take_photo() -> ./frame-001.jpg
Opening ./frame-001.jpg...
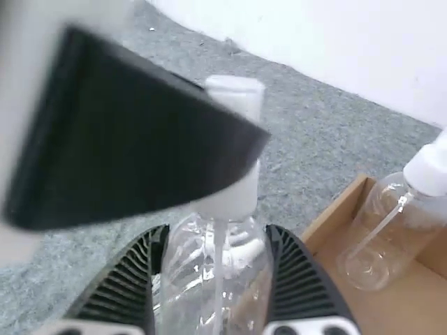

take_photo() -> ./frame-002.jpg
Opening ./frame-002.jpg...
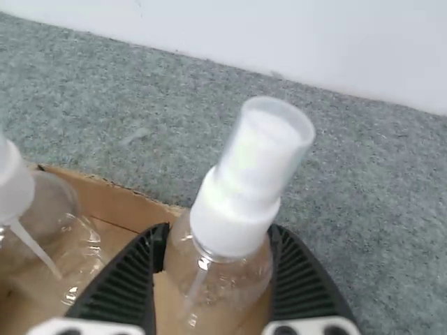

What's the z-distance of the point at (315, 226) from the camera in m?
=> 0.253 m
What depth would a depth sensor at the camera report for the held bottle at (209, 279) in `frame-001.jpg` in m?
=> 0.119 m
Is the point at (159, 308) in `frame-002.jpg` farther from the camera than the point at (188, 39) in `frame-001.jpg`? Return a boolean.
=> false
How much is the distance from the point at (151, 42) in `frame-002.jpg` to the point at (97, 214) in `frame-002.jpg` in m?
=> 0.225 m
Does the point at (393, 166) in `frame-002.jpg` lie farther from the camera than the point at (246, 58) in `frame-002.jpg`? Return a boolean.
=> false
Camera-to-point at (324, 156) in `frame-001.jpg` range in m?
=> 0.359 m
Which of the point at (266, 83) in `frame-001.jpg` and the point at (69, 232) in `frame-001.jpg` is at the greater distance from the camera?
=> the point at (266, 83) in `frame-001.jpg`
